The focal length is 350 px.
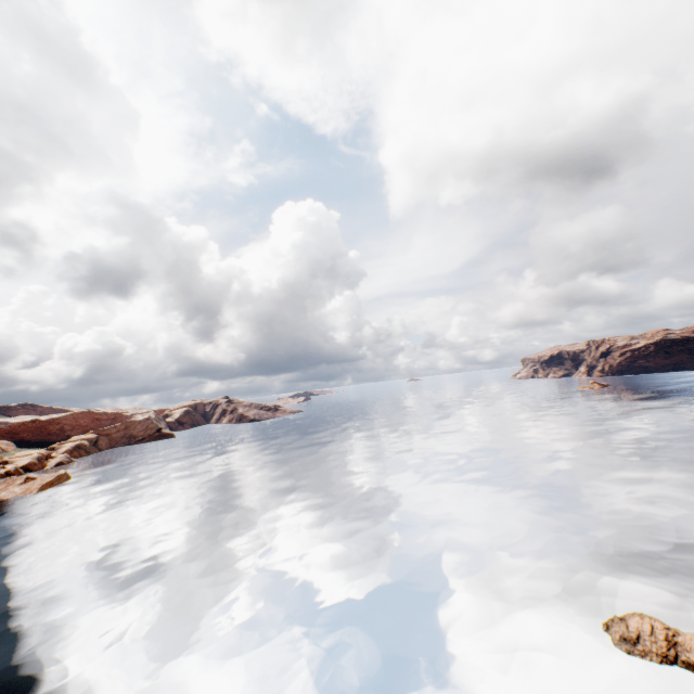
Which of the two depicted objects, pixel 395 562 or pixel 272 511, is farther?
pixel 272 511

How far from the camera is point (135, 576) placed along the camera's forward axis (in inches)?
956

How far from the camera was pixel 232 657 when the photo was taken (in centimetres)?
1580

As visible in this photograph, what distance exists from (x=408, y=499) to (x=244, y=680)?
67.7ft

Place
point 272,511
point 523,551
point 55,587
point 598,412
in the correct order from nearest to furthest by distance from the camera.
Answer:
point 523,551 → point 55,587 → point 272,511 → point 598,412

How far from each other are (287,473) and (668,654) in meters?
40.4

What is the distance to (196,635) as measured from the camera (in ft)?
57.5

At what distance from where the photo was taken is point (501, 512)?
2736 centimetres

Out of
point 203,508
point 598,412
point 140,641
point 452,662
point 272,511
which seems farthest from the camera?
point 598,412

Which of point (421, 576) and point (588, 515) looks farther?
point (588, 515)

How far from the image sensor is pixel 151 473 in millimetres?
58594

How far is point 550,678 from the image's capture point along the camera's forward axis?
1291 centimetres

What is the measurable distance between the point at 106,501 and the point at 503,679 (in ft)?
161

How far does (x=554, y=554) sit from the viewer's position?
20.7 m

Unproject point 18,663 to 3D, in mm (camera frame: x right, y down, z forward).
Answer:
(-16203, 15614, 17141)

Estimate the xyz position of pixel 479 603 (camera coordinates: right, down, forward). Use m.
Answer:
(6.65, 12.83, 17.36)

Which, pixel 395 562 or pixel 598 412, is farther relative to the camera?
pixel 598 412

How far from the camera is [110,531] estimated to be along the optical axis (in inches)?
1321

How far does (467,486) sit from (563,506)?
868 centimetres

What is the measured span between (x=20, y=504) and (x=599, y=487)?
7040cm

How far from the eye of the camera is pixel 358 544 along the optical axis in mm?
24953

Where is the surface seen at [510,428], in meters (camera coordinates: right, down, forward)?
(27.79, 13.94, 59.09)

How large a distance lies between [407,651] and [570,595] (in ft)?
28.8
